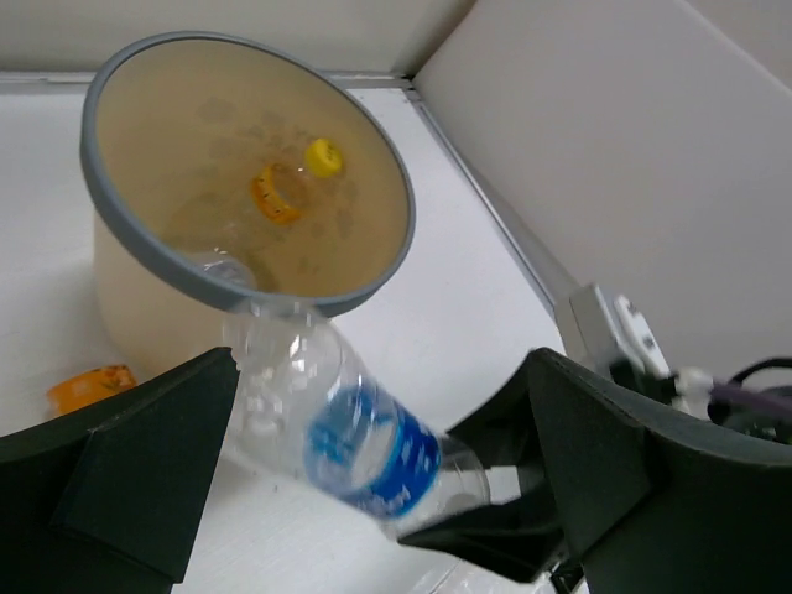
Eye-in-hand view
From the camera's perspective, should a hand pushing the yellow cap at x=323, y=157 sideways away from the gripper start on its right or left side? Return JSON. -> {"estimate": "right"}
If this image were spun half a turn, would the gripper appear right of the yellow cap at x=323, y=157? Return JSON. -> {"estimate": "no"}
